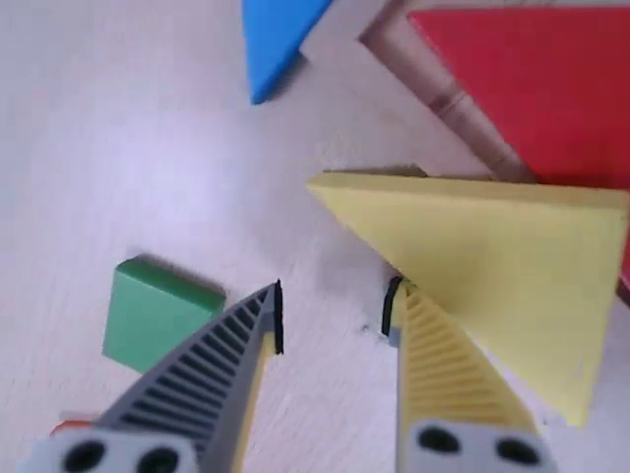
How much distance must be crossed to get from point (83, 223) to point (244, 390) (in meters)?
0.092

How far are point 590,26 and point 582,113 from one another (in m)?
0.019

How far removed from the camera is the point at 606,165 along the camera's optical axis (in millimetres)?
104

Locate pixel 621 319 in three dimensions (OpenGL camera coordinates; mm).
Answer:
(79, -22, -112)

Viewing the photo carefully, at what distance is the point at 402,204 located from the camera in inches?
4.49

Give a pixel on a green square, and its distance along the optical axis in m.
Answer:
(156, 311), 0.144 m

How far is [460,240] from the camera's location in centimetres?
11.3

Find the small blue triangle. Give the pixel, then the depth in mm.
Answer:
[277,33], 111 mm

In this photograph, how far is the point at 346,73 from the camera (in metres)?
0.109

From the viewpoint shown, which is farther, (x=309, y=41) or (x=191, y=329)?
(x=191, y=329)

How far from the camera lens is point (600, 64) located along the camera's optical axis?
0.321 feet

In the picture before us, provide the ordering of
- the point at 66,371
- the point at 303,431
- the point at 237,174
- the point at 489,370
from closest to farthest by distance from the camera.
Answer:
the point at 489,370 < the point at 237,174 < the point at 303,431 < the point at 66,371

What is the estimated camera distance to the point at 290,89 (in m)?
0.121

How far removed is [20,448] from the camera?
202 mm

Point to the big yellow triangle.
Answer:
(502, 251)

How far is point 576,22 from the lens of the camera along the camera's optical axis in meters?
0.097

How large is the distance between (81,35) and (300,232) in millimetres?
86

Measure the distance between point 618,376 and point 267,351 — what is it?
0.093 meters

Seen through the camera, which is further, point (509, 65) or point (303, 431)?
point (303, 431)

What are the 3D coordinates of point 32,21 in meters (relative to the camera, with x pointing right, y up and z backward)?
(-0.082, 0.063, -0.135)
